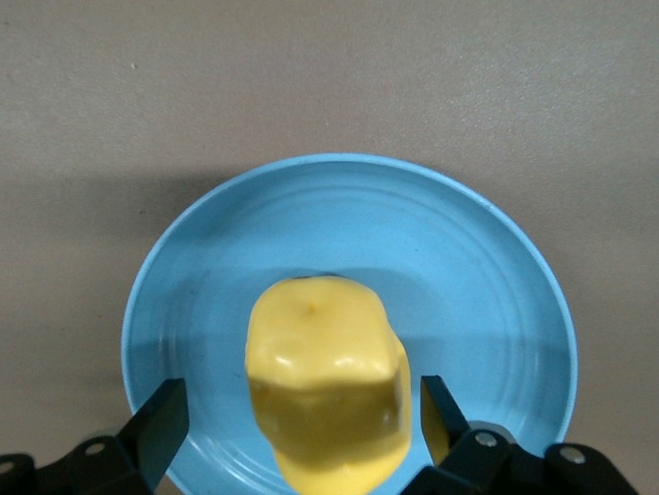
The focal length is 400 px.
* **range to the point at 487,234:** 0.159 m
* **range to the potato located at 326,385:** 0.139 m
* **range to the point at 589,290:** 0.175 m
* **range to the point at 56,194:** 0.187 m
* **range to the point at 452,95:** 0.162 m
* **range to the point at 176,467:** 0.199 m
